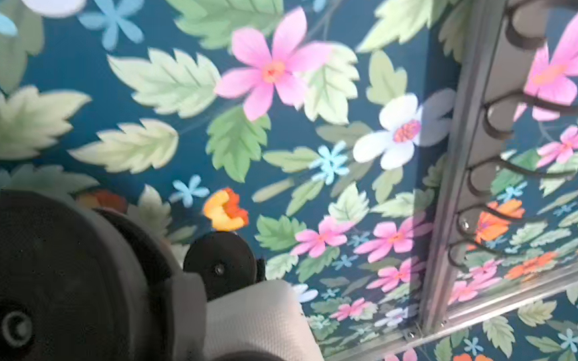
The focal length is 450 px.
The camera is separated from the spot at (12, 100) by 24 centimeters.
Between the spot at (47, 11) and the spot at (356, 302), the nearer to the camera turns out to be the spot at (47, 11).
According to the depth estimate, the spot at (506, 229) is 61 centimeters from the camera.
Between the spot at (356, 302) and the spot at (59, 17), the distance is 55 centimeters.
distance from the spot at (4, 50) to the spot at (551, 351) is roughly 94 centimeters
